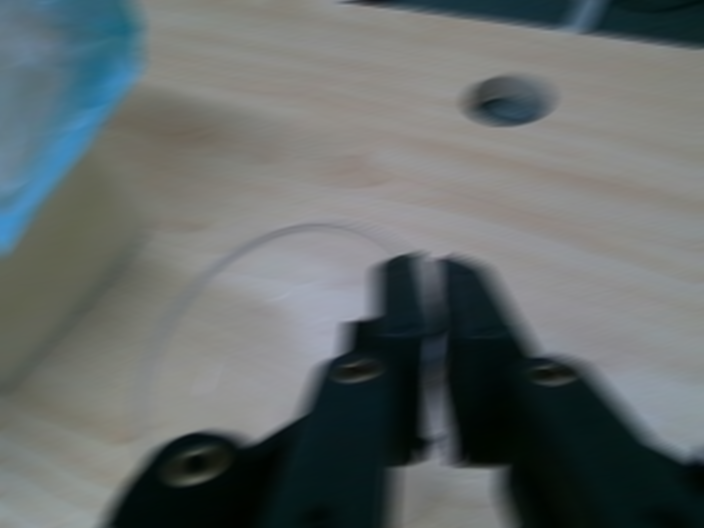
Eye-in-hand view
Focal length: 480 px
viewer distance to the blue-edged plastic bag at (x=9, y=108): 17 centimeters
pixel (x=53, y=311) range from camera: 23 centimeters
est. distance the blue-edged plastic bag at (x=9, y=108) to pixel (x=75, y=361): 11 centimeters
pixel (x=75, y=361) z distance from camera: 23 centimeters
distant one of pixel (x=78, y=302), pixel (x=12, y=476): pixel (x=78, y=302)
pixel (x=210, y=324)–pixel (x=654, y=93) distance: 28 centimeters
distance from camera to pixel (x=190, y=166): 29 centimeters
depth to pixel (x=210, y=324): 23 centimeters
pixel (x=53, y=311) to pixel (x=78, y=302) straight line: 1 centimeter
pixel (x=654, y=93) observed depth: 27 centimeters
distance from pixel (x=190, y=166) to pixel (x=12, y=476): 18 centimeters
